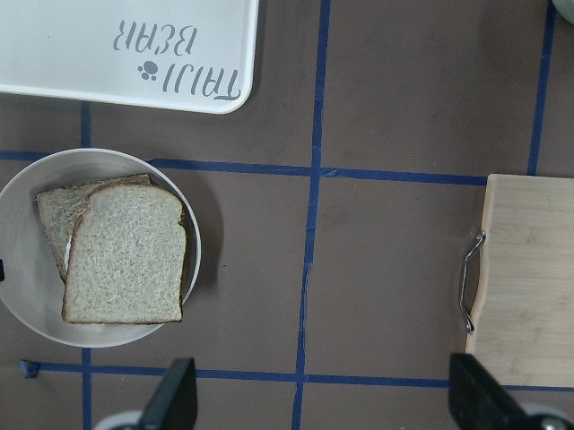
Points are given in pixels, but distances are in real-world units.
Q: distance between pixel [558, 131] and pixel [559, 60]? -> 0.075 meters.
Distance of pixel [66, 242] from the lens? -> 0.434 meters.
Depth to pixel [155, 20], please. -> 0.422 meters.
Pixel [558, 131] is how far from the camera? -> 0.450 meters.
